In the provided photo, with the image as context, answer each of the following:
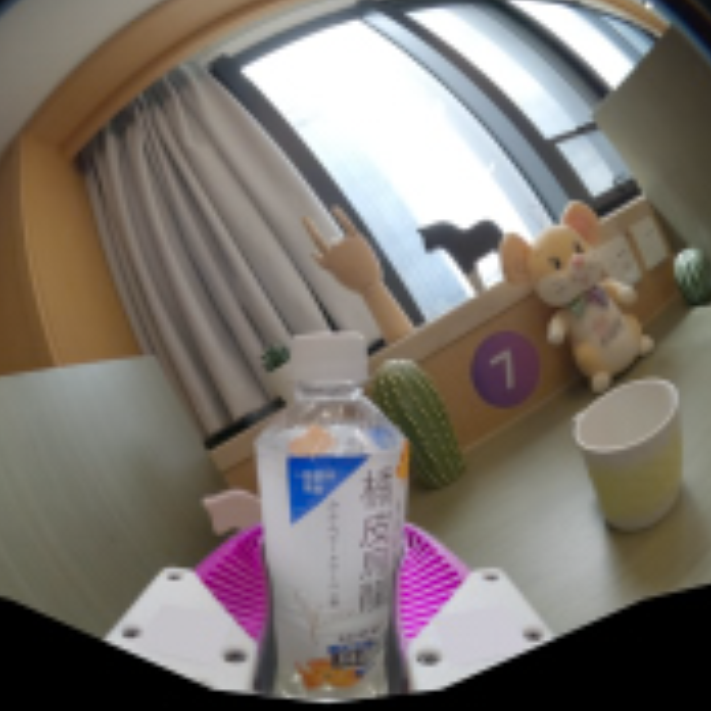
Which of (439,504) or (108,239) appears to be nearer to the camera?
(439,504)

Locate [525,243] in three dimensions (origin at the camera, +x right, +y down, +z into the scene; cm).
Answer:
(24.6, -16.4, 45.7)

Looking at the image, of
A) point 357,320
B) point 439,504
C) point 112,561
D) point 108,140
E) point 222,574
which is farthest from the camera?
point 108,140

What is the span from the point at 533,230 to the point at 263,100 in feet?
3.560

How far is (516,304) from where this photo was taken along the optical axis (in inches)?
20.18

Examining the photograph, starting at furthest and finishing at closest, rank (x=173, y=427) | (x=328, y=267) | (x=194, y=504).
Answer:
1. (x=328, y=267)
2. (x=173, y=427)
3. (x=194, y=504)

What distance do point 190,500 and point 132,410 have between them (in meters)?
0.162

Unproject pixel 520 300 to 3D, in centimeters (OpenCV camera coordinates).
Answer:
(25.9, -8.9, 51.2)

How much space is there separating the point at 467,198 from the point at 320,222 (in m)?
0.567

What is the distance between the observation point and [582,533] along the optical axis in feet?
0.728

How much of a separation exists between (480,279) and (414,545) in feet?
1.815

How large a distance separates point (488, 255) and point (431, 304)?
0.531m

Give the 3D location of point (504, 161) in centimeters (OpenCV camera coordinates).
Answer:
(57.4, -73.8, 111.7)

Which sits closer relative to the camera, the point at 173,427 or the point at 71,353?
the point at 173,427

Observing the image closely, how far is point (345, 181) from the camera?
3.659 feet

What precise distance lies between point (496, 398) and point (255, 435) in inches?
15.54

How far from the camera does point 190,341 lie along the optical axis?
2.718 feet

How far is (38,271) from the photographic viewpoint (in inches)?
24.86

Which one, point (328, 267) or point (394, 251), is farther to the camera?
point (394, 251)

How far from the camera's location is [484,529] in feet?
1.047

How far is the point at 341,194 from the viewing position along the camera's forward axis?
1.032 metres

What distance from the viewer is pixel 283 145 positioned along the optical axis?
103.7cm

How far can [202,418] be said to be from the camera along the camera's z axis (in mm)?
795
